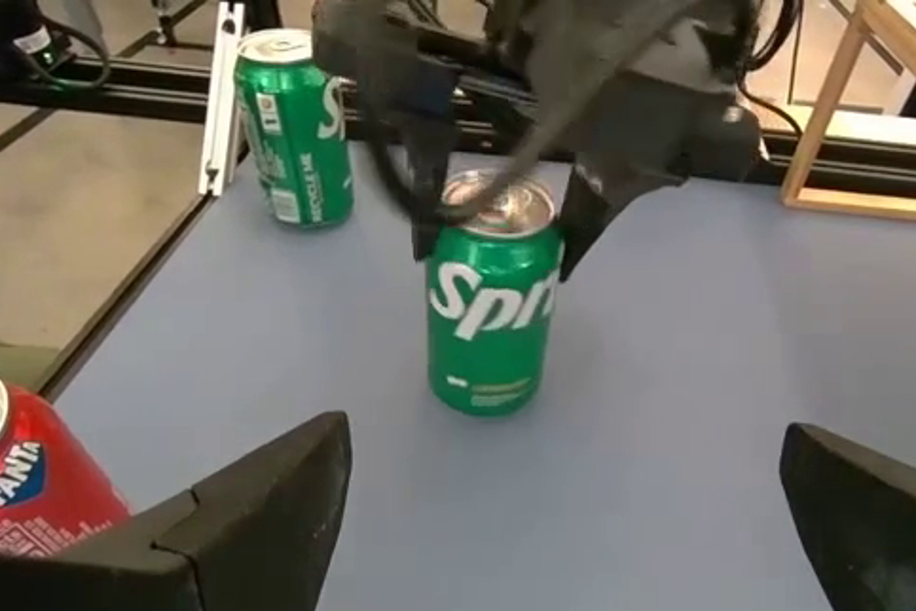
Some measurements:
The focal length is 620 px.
The approach-axis offset between the TCP and the green soda can at (494, 262) is 0.174 m.
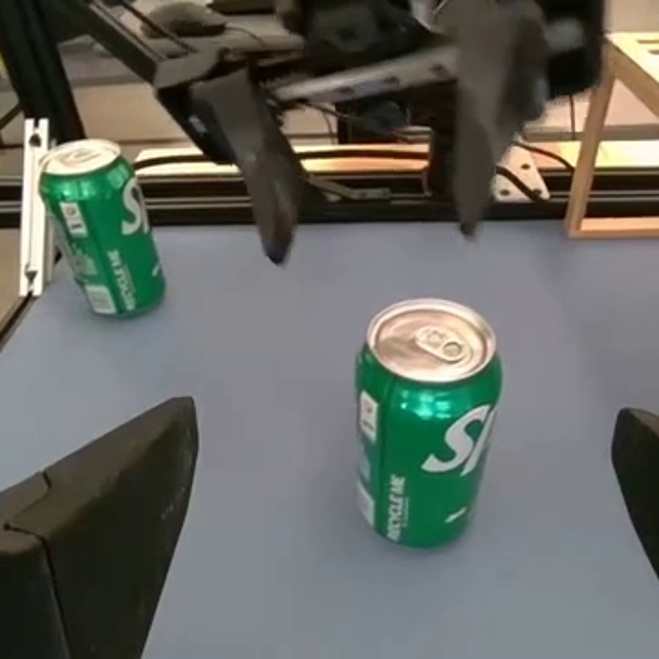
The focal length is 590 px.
The approach-axis offset between the TCP and the green can at (429, 359) is 0.132 m.
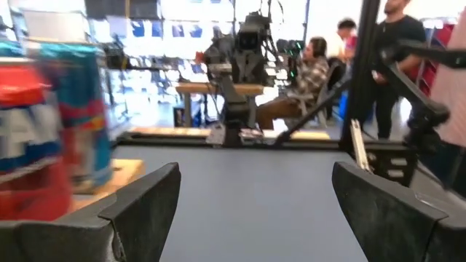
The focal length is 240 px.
The approach-axis offset between the TCP and the can at (71, 61) is 0.099 m.
